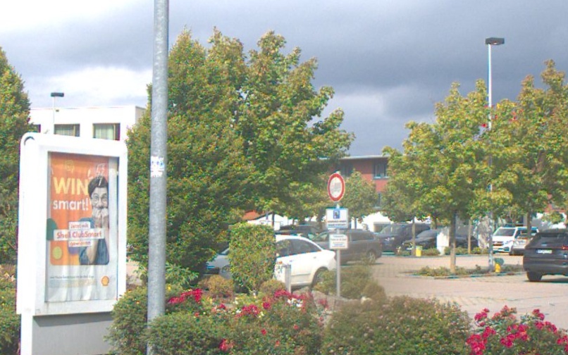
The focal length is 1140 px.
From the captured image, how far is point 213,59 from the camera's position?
1089 inches

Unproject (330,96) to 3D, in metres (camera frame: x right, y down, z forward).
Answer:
(1.27, -2.12, 31.47)

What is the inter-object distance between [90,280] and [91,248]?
36 cm

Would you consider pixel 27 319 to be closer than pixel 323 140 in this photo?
Yes

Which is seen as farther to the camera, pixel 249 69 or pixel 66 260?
pixel 249 69

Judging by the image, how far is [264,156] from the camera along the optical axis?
29.8 metres

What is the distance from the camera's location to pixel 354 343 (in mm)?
10384

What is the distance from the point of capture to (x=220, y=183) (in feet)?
87.0

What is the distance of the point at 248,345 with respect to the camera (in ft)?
38.2

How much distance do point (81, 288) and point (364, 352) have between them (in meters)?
4.34

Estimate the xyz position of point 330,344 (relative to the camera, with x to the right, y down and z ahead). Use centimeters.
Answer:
(44, 150, 1069)

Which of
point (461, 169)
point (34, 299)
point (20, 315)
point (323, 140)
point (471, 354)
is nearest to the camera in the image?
point (471, 354)

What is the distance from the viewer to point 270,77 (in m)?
31.4

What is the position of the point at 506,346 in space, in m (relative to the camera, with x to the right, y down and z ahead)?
(1.86, 1.35, 9.56)

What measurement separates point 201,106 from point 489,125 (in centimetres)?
1842

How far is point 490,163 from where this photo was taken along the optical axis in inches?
1661

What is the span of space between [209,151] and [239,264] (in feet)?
9.62

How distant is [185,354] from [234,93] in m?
20.3

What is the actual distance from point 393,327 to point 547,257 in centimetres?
2655

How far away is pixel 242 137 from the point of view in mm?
29598

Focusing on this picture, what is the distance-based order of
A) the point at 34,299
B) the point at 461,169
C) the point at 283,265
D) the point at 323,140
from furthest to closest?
the point at 461,169 → the point at 323,140 → the point at 283,265 → the point at 34,299

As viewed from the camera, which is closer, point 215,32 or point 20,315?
point 20,315

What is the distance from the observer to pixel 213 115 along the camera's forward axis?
27.2m
